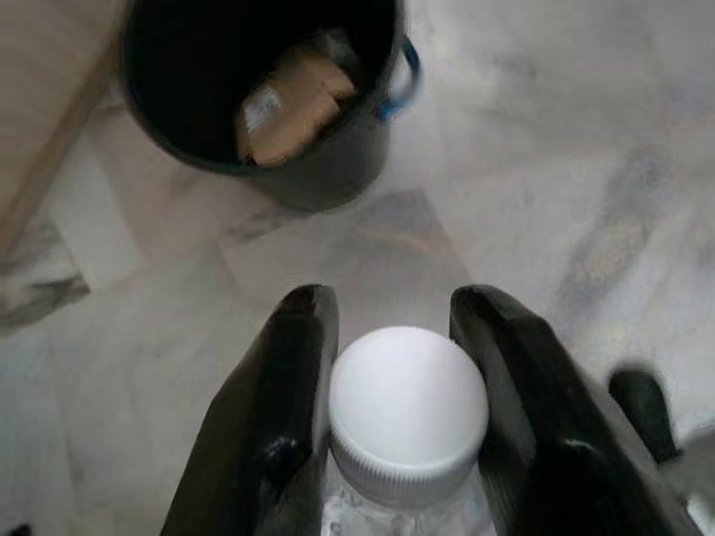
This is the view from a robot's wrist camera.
### How far away does the bin at column 256, row 102 sit from the point where this was shot?
62.3 cm or so.

### Give me the depth of point column 145, row 175.
About 80.2 cm from the camera.

### What's the depth of the white cap at column 409, row 408 in this frame?
Depth: 7.1 cm.

### Give the depth of point column 456, row 449 relative to the camera.
Depth: 6.9 cm.

### Need the closer of point column 289, row 300 and point column 616, row 260 to the camera.
That would be point column 289, row 300.

